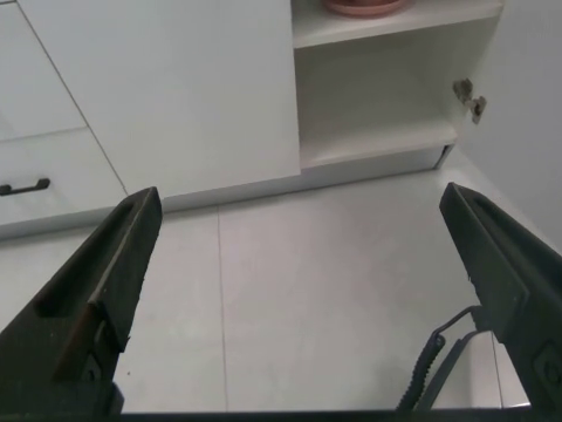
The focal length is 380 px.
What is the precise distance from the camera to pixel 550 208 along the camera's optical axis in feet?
2.185

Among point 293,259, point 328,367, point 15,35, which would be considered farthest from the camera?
point 293,259

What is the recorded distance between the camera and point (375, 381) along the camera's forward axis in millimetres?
665

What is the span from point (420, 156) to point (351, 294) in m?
0.395

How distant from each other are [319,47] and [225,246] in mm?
662

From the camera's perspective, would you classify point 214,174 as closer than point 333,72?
Yes

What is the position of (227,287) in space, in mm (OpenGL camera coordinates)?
(-111, -161, -803)

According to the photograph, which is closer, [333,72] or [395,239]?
[395,239]

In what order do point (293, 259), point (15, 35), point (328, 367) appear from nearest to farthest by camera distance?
point (15, 35) < point (328, 367) < point (293, 259)

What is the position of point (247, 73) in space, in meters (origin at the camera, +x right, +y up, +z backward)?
(-0.056, 0.232, -0.652)

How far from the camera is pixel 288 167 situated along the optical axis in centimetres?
82.8

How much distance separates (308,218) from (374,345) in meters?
0.321

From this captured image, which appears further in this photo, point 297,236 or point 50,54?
point 297,236

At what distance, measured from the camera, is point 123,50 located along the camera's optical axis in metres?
0.591

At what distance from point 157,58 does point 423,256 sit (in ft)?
2.086

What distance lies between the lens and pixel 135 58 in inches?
23.67

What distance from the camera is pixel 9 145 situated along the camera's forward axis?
688mm

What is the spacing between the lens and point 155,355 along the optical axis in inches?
28.39

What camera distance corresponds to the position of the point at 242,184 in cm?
84.7

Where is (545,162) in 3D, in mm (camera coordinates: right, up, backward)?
(448, 82, -651)

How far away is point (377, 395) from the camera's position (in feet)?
2.137

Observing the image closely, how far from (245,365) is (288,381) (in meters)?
0.084

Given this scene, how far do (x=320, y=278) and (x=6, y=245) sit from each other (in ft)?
2.507
